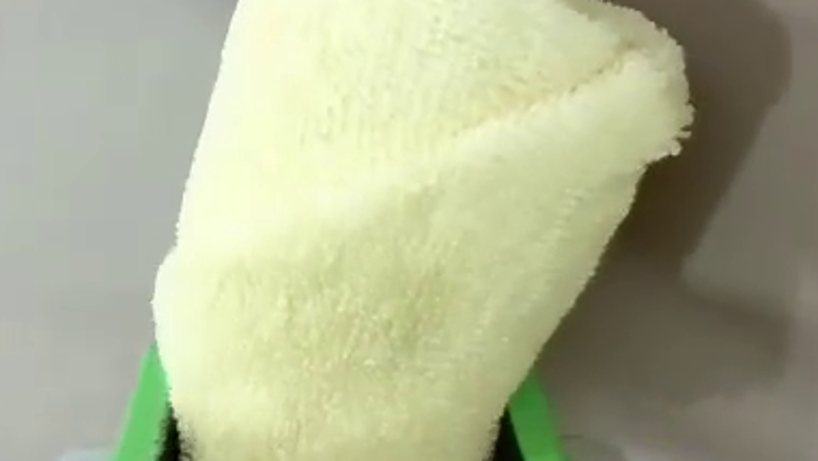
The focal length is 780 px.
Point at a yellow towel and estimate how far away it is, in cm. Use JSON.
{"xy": [438, 123], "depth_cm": 11.2}
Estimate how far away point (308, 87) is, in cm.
12.0
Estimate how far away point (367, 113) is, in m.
0.116
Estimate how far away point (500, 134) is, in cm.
10.9
